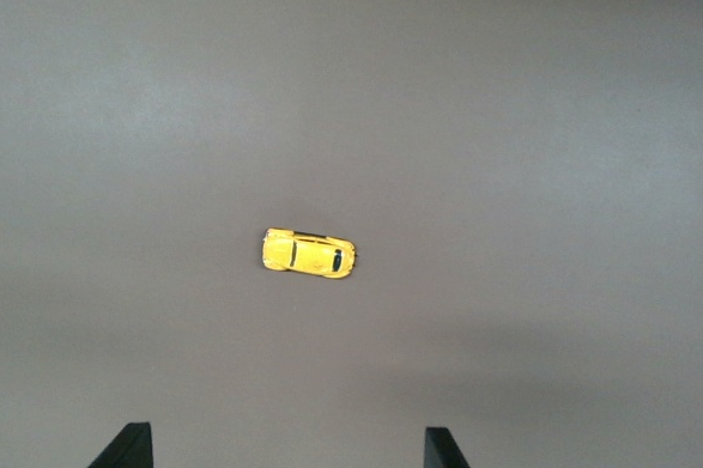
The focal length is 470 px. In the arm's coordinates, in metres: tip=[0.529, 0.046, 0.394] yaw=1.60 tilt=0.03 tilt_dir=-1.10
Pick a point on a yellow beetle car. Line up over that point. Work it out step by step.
Yellow beetle car: pixel (291, 250)
Where the gripper would land: (320, 277)
Gap right in the picture ≈ -0.031 m
Gap up in the picture ≈ 0.031 m
Picture right, in the arm's axes = (cos(yaw), sin(yaw)) = (cos(1.60), sin(1.60)) = (-0.029, 1.000)
Picture up, in the arm's axes = (-sin(yaw), cos(yaw)) = (-1.000, -0.029)
Move = gap right × picture right + gap up × picture up = -0.031 × (-0.029, 1.000) + 0.031 × (-1.000, -0.029) = (-0.030, -0.032) m
Goal = tip + move = (0.529, 0.046) + (-0.030, -0.032) = (0.499, 0.014) m
Length of the move = √((-0.030)² + (-0.032)²) = 0.044 m
Lined up before moving (within 0.02 m)? 0.044 ≥ 0.02, so no
